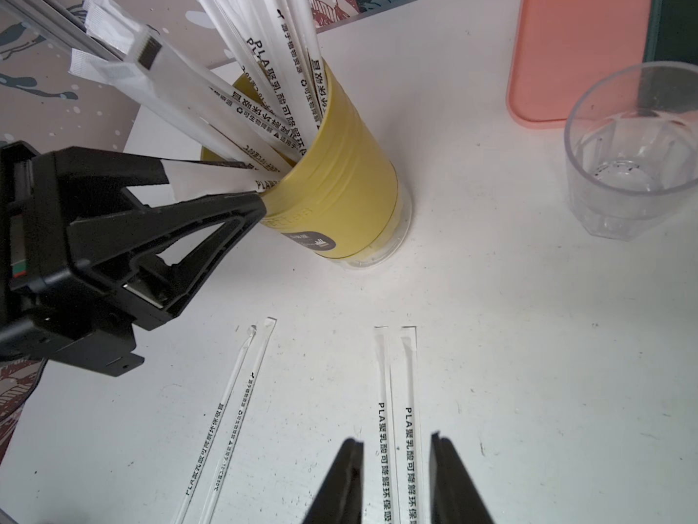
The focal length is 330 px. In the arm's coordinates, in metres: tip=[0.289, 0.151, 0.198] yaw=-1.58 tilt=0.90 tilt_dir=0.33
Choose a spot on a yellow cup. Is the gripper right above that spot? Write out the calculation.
Yellow cup: pixel (339, 207)
Spot straight below the gripper: (486, 421)
Error right in the picture ≈ -0.076 m
Error up in the picture ≈ 0.136 m
Picture right, in the arm's axes = (cos(yaw), sin(yaw)) = (cos(-1.58), sin(-1.58)) = (-0.009, -1.000)
Picture up, in the arm's axes = (-sin(yaw), cos(yaw)) = (1.000, -0.009)
Move = error right · picture right + error up · picture up = -0.076 · (-0.009, -1.000) + 0.136 · (1.000, -0.009) = (0.137, 0.075) m
New position = tip + move = (0.289, 0.151) + (0.137, 0.075) = (0.426, 0.226) m
Distance to move = √(0.137² + 0.075²) = 0.156 m
Lined up (within 0.02 m)? 0.156 ≥ 0.02, so no
